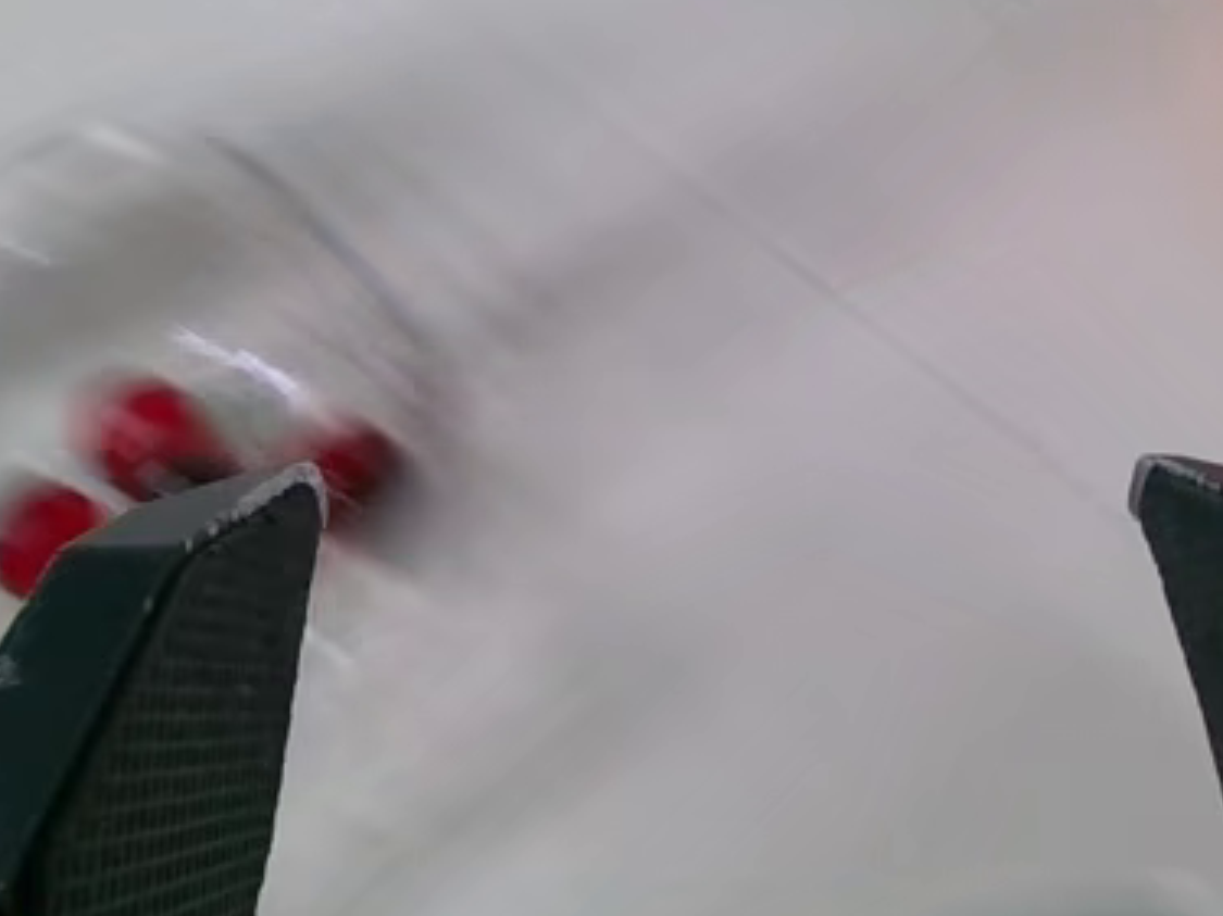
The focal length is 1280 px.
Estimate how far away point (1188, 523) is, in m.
0.10
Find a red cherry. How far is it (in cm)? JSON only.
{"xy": [148, 438], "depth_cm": 33.0}
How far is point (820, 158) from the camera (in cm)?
40.7
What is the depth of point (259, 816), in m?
0.09
